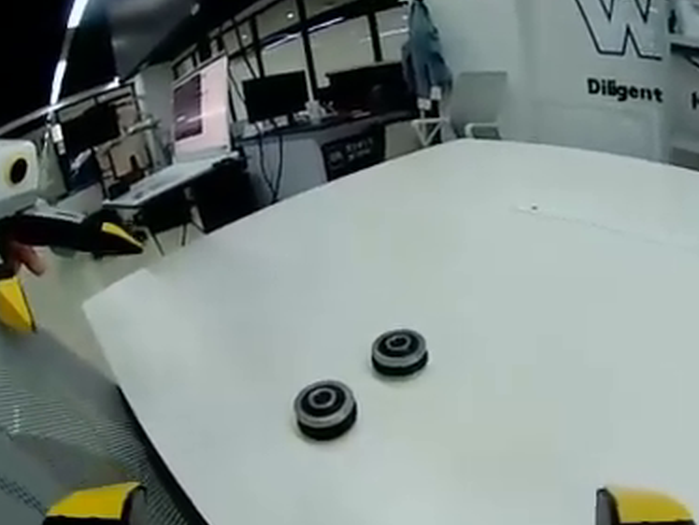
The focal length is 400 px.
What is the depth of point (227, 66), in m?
0.703
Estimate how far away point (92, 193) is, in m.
3.154
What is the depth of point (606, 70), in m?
1.810
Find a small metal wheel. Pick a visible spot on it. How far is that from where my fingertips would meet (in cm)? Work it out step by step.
Where the fingertips would meet: at (373, 487), depth ~ 12.5 cm
Small metal wheel: at (328, 410), depth ~ 25.7 cm
Forward = object depth - fingertip depth = 25.7 - 12.5 = 13.2 cm
Right of the fingertips ~ -2.6 cm
Down from the fingertips ~ 0.7 cm
Total distance = sqrt(forward**2 + right**2 + down**2) = sqrt(13.2**2 + (-2.6)**2 + 0.7**2) = 13.5 cm
